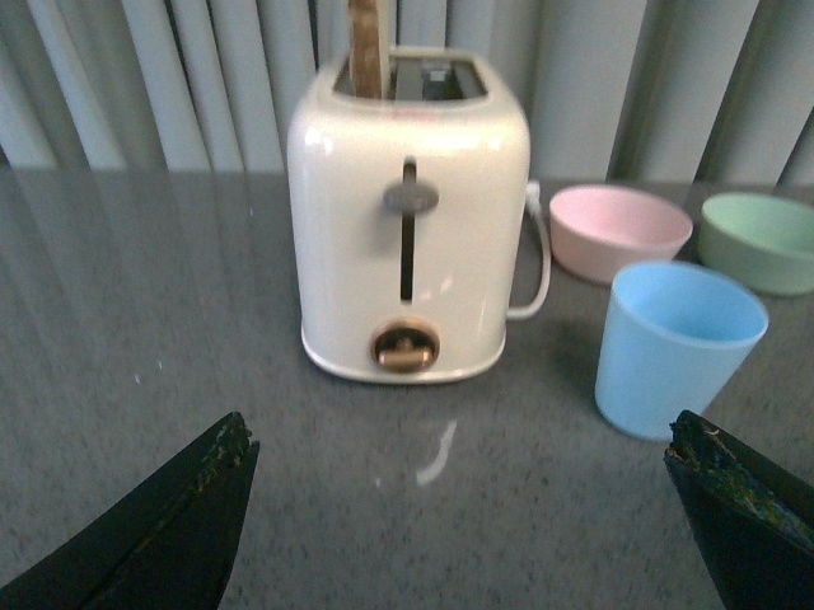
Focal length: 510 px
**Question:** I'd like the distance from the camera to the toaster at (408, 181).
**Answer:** About 22.5 centimetres.

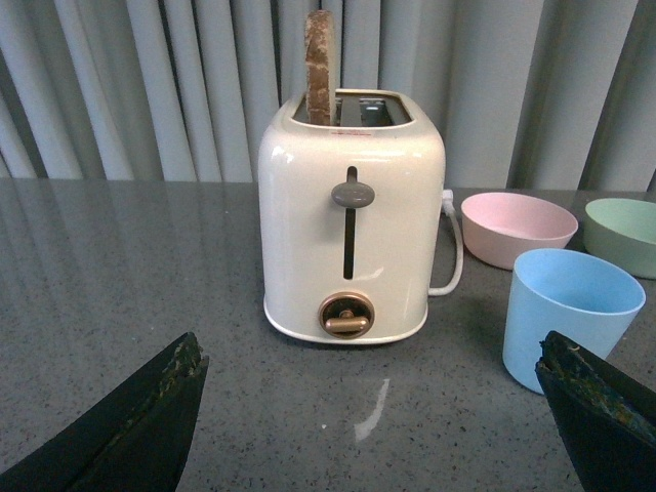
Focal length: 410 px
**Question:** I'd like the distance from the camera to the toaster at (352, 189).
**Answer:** About 22.6 centimetres.

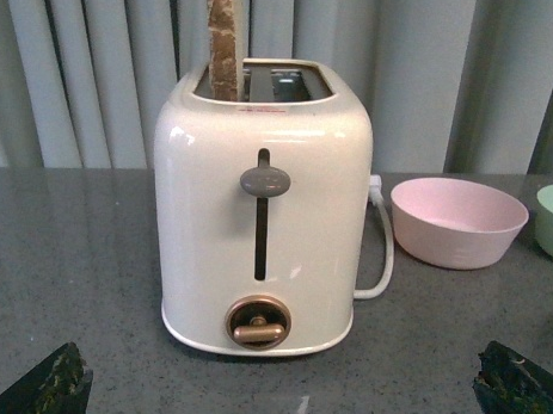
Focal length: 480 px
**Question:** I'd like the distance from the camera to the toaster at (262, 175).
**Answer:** About 22.2 centimetres.

